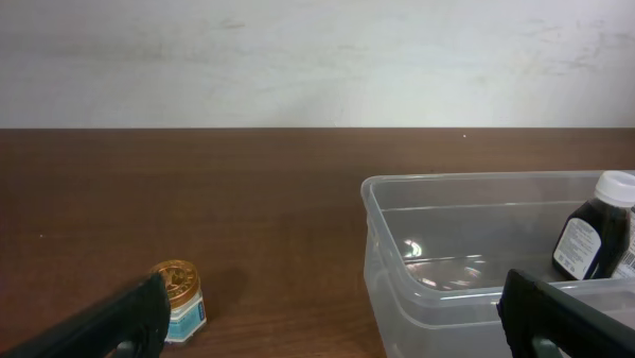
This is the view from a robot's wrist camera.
left or right of the jaws: the small gold-lidded jar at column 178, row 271
Answer:
left
left or right of the jaws: the container at column 462, row 226
Answer:
right
left or right of the jaws: the white cap at column 618, row 191
Answer:
right
Please report the distance between the lens and the small gold-lidded jar. Answer in mm.
Answer:
about 249 millimeters
